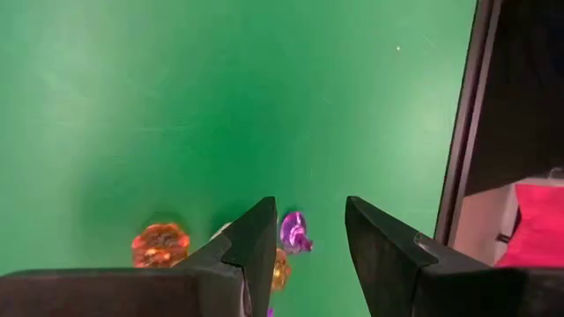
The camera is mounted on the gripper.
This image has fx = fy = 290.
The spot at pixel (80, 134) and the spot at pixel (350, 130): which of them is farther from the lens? the spot at pixel (350, 130)
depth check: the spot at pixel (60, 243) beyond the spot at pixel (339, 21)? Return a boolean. false
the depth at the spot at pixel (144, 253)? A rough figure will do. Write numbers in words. twelve centimetres
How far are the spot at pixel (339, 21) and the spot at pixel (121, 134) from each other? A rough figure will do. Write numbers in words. twelve centimetres
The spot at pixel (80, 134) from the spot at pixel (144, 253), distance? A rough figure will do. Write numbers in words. five centimetres
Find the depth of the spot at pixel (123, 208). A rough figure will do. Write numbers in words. twelve centimetres
